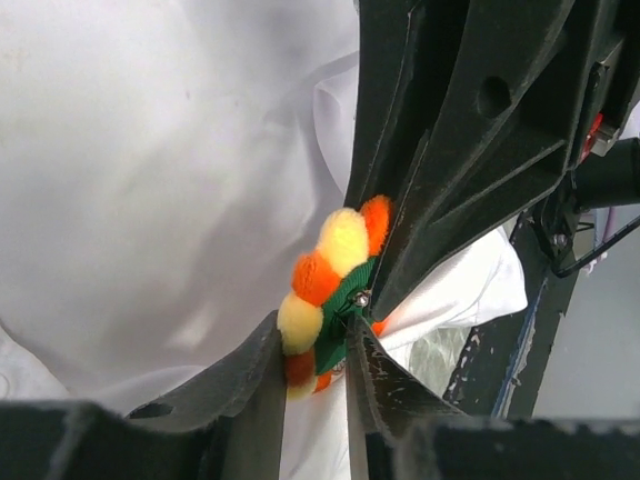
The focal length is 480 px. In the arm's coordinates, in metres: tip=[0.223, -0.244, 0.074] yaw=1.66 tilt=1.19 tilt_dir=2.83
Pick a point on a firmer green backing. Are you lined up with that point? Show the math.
Firmer green backing: pixel (345, 315)
Going straight down, the gripper lands at: (215, 324)
Gap right in the image: about -0.004 m
Gap up in the image: about 0.002 m
Image right, in the arm's axes = (cos(yaw), sin(yaw)) = (cos(1.66), sin(1.66)) = (-0.089, 0.996)
Image up, in the arm's axes = (-sin(yaw), cos(yaw)) = (-0.996, -0.089)
Move = gap right * image right + gap up * image up = -0.004 * (-0.089, 0.996) + 0.002 * (-0.996, -0.089) = (-0.002, -0.004) m
New position = tip + move = (0.223, -0.244) + (-0.002, -0.004) = (0.221, -0.248) m
Length of the move = sqrt((-0.002)^2 + (-0.004)^2) = 0.004 m
Lined up (within 0.02 m)? 0.004 < 0.02, so yes
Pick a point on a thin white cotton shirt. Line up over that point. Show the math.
Thin white cotton shirt: pixel (91, 165)
Going straight down, the gripper lands at: (215, 324)
Gap right in the image: about -0.053 m
Gap up in the image: about 0.052 m
Image right, in the arm's axes = (cos(yaw), sin(yaw)) = (cos(1.66), sin(1.66)) = (-0.089, 0.996)
Image up, in the arm's axes = (-sin(yaw), cos(yaw)) = (-0.996, -0.089)
Move = gap right * image right + gap up * image up = -0.053 * (-0.089, 0.996) + 0.052 * (-0.996, -0.089) = (-0.047, -0.057) m
New position = tip + move = (0.223, -0.244) + (-0.047, -0.057) = (0.176, -0.301) m
Length of the move = sqrt((-0.047)^2 + (-0.057)^2) = 0.074 m
Lined up before the move (within 0.02 m)? 0.074 >= 0.02, so no
